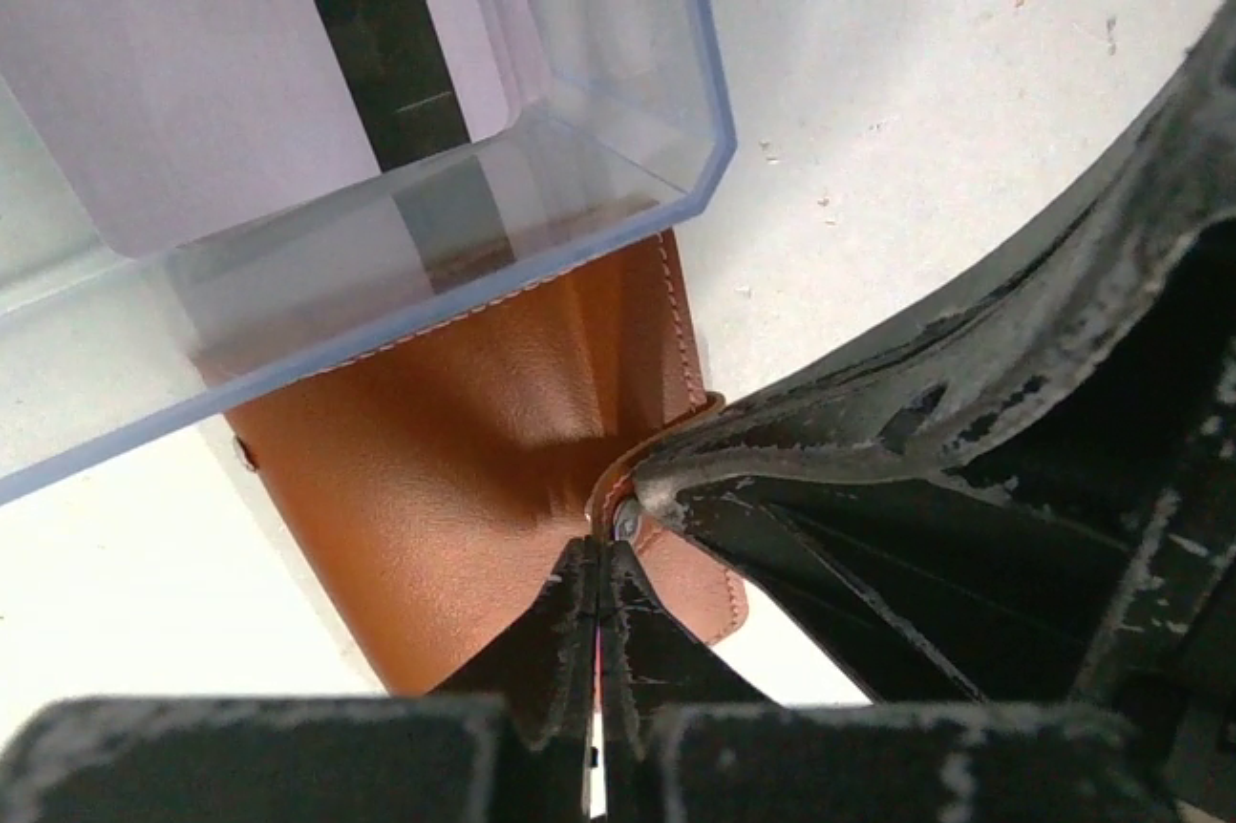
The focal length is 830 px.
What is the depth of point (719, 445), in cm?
12.2
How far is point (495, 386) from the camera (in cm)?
14.0
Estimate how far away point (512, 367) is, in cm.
13.9
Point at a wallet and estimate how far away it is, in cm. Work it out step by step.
Location: (444, 453)
Edges: (308, 559), (704, 391)
Size in the image = √((704 − 308)² + (559 − 391)²) = 430 px
Actual size ≈ 8.0 cm
Depth = focal length × actual size ÷ size in the image = 830 × 8.0 ÷ 430 = 15.4 cm
